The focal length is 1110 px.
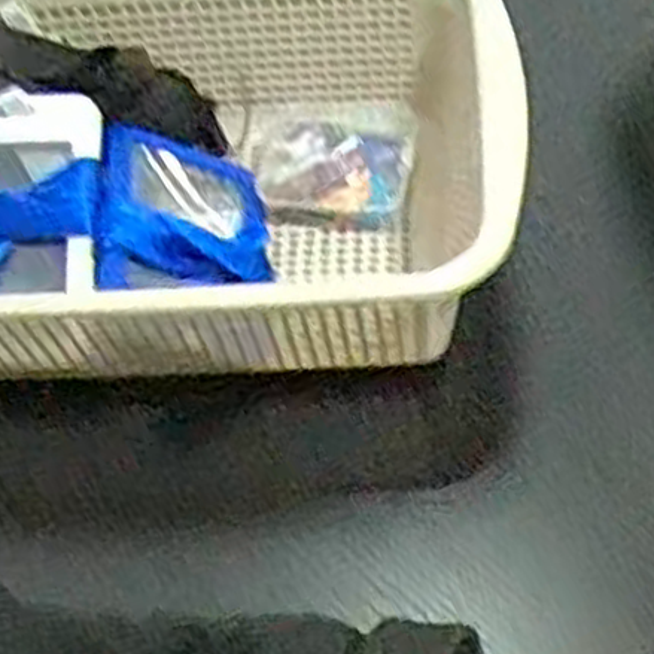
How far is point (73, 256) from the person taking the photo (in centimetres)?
45.7

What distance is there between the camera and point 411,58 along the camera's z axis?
0.511m

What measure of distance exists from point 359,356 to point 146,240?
0.095m

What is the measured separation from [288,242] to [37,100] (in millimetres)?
113

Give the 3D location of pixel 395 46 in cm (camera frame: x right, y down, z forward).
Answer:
(3.1, -12.2, 50.7)

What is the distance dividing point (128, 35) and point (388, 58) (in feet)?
0.376

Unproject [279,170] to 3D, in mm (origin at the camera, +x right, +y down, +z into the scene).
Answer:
(-20, -67, 501)

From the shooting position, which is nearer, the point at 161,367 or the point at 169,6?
the point at 161,367

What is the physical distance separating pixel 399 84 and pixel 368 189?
6.1 cm

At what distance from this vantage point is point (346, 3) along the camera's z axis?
0.497 metres

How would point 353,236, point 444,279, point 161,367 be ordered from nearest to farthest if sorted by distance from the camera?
point 444,279 → point 161,367 → point 353,236

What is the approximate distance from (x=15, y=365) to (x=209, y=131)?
15.4cm

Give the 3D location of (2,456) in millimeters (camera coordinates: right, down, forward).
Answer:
(-153, 62, 536)

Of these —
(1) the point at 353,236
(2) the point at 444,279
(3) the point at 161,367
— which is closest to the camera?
(2) the point at 444,279

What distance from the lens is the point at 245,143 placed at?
52.1 centimetres

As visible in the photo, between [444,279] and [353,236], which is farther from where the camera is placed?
[353,236]

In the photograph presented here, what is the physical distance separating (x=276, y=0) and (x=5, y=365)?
19.6cm

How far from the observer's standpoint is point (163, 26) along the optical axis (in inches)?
19.91

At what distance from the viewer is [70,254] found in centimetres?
45.6

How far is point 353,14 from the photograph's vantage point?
0.498 metres

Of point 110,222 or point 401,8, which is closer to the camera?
point 110,222

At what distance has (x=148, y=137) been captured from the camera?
478 millimetres

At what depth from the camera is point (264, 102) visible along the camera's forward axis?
0.536m
